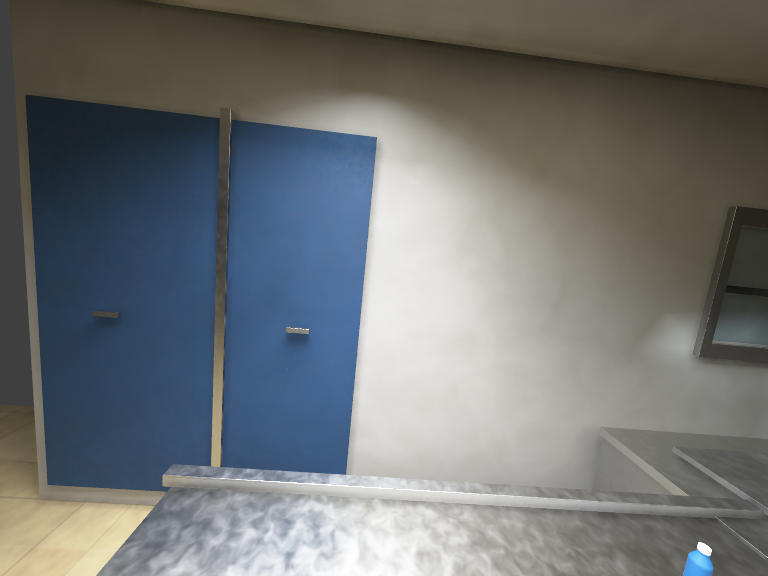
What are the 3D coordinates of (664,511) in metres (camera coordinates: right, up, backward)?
(1.208, -0.963, -1.233)

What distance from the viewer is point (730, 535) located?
1.176 meters

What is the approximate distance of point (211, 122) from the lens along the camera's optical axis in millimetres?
1632

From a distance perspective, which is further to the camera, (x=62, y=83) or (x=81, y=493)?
(x=81, y=493)

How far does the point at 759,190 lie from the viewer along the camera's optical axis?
1.842m

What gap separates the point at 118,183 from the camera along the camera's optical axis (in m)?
1.657

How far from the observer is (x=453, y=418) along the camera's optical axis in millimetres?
1975

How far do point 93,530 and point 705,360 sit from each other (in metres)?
4.166

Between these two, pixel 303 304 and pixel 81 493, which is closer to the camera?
pixel 303 304

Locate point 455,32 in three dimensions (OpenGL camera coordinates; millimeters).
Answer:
(393, 1404, -1573)

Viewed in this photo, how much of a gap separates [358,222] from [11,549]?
2735 mm

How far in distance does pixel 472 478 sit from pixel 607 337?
53.36 inches

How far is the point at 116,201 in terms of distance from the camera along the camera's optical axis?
5.478 ft

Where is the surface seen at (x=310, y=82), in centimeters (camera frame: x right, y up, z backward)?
(-42.6, 119.2, -166.0)

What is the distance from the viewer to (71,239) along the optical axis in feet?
5.540

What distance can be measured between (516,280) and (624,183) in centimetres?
89.6

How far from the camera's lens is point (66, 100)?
1590mm

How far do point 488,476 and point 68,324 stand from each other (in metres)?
2.920

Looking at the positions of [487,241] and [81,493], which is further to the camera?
[81,493]

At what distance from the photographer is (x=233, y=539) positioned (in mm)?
966

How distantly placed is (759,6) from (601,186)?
33.67 inches
